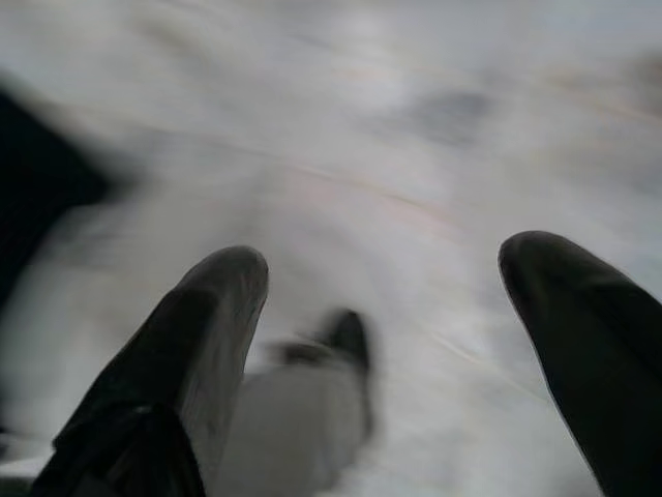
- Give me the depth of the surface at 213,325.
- About 2.6 in
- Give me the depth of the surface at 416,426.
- About 22.9 in
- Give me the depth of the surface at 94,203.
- About 31.3 in
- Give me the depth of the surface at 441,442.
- About 22.5 in
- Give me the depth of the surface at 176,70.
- About 30.8 in
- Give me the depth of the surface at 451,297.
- About 22.4 in
